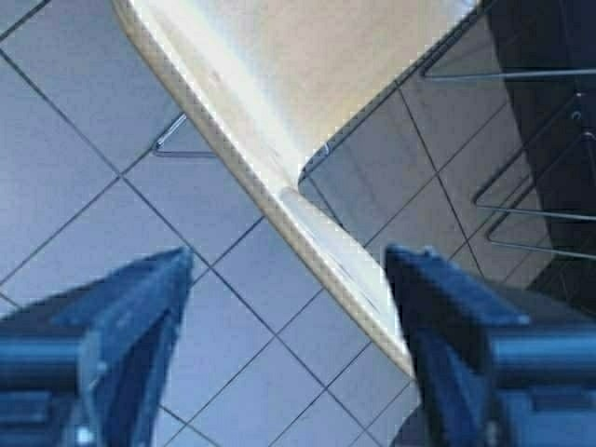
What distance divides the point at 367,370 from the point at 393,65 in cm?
103.3

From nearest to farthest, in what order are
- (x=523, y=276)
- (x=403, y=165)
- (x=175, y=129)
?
(x=175, y=129) → (x=403, y=165) → (x=523, y=276)

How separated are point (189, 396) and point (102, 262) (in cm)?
39.8

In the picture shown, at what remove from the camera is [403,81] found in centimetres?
125.5

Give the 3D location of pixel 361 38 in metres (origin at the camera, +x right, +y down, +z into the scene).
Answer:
(0.072, -0.231, 0.703)

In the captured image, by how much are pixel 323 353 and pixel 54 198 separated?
75.5 centimetres

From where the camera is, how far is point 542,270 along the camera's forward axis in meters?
1.93

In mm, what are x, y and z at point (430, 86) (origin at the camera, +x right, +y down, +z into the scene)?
(276, -327, 1295)

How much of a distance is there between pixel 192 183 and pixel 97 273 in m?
0.23

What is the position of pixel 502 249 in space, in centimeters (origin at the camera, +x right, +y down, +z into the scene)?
(57.9, 2.0, 175.9)

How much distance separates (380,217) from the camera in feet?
4.67

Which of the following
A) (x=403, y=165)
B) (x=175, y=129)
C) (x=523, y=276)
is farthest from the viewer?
(x=523, y=276)

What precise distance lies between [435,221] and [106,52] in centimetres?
90.2

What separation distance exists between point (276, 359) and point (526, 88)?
87.3 centimetres

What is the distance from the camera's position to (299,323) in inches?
55.69

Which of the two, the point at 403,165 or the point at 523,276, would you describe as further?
the point at 523,276

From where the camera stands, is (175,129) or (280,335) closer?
(175,129)

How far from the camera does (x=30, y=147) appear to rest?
3.080 ft

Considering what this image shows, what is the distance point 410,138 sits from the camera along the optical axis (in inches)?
53.29

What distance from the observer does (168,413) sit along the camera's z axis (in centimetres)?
131.8

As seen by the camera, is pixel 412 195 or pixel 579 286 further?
pixel 579 286

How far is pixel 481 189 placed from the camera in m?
1.59

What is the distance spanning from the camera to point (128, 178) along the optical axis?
3.436 feet
